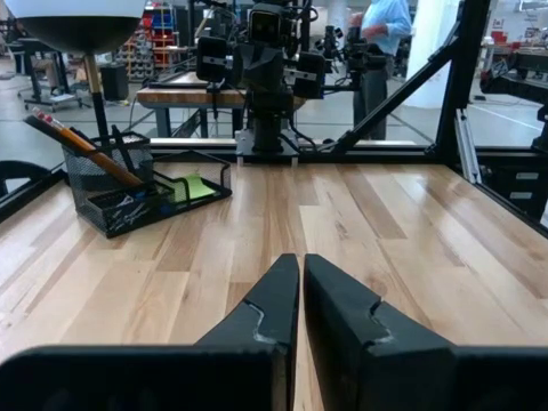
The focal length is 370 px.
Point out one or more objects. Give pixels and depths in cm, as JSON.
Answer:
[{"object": "organizer", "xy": [128, 195], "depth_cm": 51.3}]

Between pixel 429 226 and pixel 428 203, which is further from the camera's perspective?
pixel 428 203

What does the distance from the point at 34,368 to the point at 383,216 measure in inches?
21.23

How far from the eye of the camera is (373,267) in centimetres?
41.9

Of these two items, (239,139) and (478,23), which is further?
(239,139)

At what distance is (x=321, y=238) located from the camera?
478 millimetres

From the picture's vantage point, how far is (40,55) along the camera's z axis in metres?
5.334

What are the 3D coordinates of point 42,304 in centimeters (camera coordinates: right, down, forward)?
(-22.3, 9.5, 35.2)

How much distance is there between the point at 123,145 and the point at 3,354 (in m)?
0.305

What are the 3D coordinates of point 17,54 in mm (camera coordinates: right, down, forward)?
(-3660, -2159, 5226)

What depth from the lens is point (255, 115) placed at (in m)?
0.739

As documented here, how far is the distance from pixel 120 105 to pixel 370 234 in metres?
5.539

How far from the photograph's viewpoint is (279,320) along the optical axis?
0.218 ft

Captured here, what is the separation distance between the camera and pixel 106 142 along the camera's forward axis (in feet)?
1.753

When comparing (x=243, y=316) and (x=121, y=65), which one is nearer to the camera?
(x=243, y=316)

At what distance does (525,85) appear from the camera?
76.0 centimetres

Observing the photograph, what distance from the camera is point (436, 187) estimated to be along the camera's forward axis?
2.120 feet

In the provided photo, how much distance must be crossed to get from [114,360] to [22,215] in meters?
0.600
